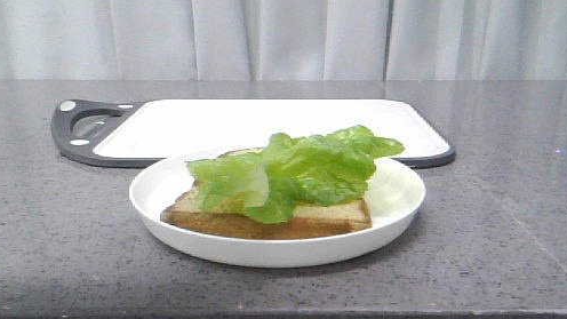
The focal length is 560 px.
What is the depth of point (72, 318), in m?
0.260
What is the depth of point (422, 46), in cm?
83.2
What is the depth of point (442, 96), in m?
0.864
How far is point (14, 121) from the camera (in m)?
0.883
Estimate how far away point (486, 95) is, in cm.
85.4
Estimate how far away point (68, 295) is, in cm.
27.1
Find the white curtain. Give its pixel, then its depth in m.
(258, 21), 0.832 m
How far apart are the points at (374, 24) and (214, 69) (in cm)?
24.2
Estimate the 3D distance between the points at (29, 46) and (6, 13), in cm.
5.5
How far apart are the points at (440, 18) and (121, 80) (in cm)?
48.4
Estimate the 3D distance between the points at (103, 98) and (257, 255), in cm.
67.1
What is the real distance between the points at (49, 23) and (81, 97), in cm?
11.3
